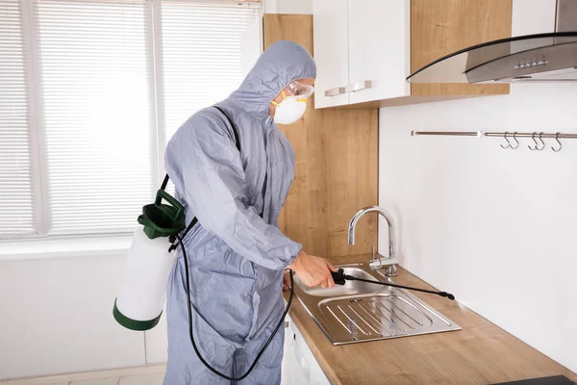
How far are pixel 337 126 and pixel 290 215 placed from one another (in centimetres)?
45

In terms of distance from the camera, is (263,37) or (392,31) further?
(263,37)

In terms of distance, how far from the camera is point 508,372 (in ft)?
4.01

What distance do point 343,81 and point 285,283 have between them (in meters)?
0.79

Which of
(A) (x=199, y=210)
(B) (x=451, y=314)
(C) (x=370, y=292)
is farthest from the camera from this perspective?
(C) (x=370, y=292)

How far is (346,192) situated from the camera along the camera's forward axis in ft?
7.63

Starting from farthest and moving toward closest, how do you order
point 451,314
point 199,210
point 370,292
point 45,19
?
point 45,19
point 370,292
point 451,314
point 199,210

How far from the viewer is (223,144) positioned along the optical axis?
1.36m

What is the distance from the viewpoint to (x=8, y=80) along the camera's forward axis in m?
2.81

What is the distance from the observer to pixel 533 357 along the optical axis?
4.25 ft

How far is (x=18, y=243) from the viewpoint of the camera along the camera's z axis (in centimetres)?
290

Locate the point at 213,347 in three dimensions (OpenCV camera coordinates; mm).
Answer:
(-223, 460, 1492)

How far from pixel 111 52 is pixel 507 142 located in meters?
2.31

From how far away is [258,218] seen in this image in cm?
134

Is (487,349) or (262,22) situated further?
(262,22)

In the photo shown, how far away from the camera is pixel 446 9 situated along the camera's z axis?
135 centimetres

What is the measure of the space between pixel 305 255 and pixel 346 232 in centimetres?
94

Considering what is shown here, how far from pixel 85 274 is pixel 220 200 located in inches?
71.4

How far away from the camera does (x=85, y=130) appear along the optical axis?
9.55 feet

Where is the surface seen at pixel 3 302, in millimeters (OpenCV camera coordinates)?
(-1543, 596, 2729)

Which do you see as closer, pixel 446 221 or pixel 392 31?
pixel 392 31

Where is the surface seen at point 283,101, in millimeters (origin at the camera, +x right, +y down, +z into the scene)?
(-16, -275, 1524)

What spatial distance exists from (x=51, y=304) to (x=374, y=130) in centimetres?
197
